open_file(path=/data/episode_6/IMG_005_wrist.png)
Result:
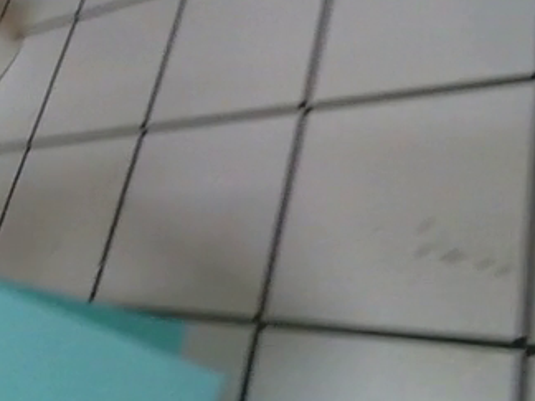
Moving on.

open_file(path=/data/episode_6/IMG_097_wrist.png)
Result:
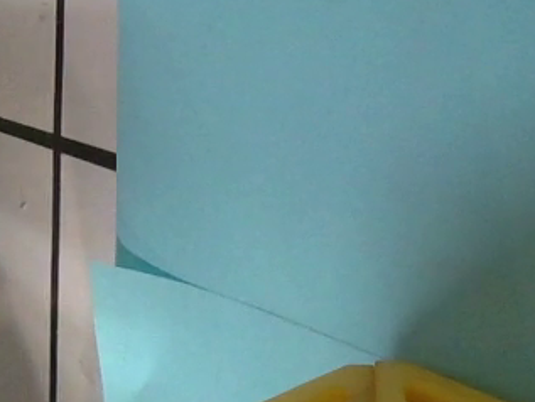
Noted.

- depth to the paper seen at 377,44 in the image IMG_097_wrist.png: 9.1 cm
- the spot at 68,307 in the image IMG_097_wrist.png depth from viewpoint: 16.8 cm
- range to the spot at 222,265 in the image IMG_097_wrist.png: 12.3 cm
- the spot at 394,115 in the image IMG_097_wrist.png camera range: 9.1 cm
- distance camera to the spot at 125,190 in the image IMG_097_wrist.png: 14.3 cm
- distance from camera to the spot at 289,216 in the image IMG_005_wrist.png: 27.6 cm
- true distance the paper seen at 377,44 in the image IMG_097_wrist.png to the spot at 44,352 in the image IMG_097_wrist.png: 12.8 cm
